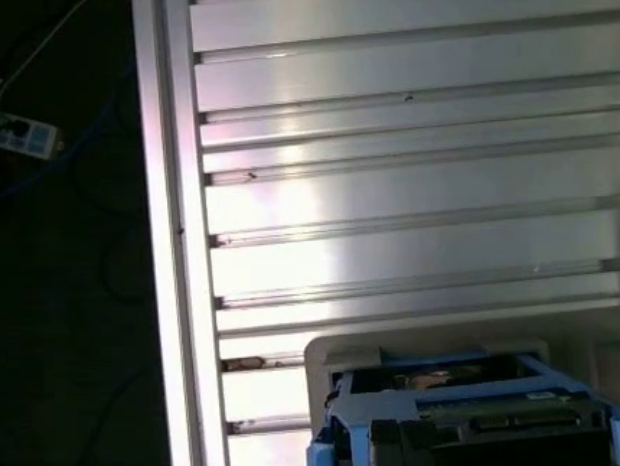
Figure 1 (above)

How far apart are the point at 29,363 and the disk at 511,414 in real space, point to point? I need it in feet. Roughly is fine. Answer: 4 feet
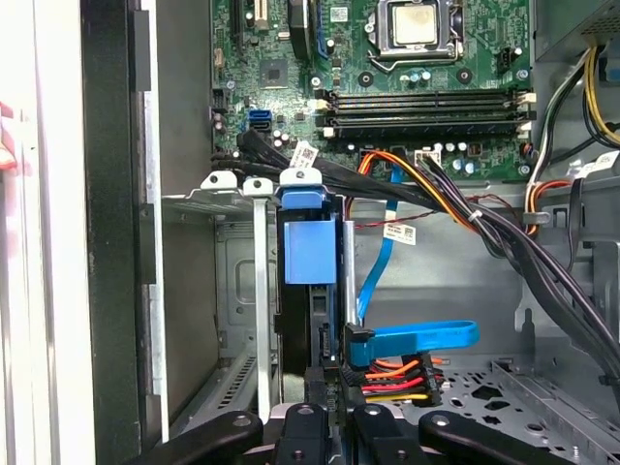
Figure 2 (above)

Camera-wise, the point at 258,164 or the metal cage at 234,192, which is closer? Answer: the metal cage at 234,192
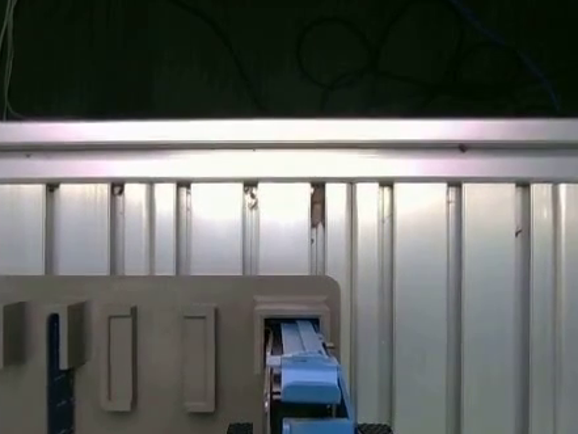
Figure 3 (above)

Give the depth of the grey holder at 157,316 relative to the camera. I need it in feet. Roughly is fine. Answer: 1 foot
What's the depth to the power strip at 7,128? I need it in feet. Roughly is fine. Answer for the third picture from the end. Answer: 4 feet
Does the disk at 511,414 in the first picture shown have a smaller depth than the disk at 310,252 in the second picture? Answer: no
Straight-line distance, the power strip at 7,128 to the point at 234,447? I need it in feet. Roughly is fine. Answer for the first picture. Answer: 4 feet
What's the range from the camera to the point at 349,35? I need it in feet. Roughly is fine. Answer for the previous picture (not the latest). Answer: 1 foot
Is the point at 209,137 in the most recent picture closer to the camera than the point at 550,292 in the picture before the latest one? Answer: no
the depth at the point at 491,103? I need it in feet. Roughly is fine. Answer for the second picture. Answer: 1 foot
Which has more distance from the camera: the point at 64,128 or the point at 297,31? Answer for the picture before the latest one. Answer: the point at 64,128
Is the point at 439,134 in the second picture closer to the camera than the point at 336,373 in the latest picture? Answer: no
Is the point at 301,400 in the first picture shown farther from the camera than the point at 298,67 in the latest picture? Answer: no
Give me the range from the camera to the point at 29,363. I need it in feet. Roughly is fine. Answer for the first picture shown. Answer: 4 feet
